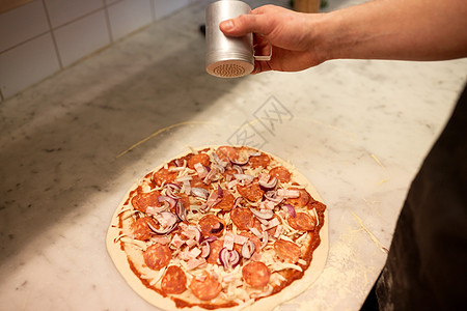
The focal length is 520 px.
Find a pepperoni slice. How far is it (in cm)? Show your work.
Position in the image: (205, 287)
Opposite edges: (190, 285), (221, 289)
Size in pixels = √((221 - 190)² + (289 - 285)²) = 31 px
Actual size ≈ 4.4 cm
Depth = focal length × actual size / size in pixels = 520 × 4.4 / 31 = 73.8 cm
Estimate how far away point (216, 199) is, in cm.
83.6
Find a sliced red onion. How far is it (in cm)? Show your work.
Position in the image: (162, 229)
Opposite edges: (147, 225), (173, 229)
Size in pixels = √((173 - 147)² + (229 - 225)²) = 26 px
Actual size ≈ 4.0 cm
Depth = focal length × actual size / size in pixels = 520 × 4.0 / 26 = 80.0 cm
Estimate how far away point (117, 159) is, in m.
0.95
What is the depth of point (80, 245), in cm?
80.4
